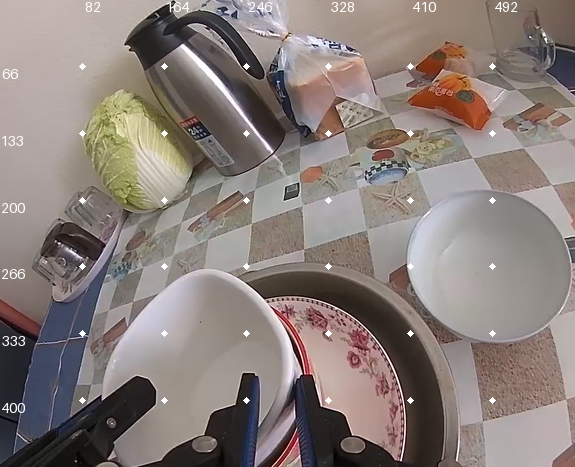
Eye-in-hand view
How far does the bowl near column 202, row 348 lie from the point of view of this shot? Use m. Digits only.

0.168

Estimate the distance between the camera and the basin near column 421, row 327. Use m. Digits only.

0.159

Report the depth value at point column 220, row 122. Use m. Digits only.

0.417

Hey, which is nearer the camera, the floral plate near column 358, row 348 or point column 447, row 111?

floral plate near column 358, row 348

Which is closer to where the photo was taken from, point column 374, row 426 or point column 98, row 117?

point column 374, row 426

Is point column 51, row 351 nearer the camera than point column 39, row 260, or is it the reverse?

point column 51, row 351

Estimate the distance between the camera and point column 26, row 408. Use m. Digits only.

0.414

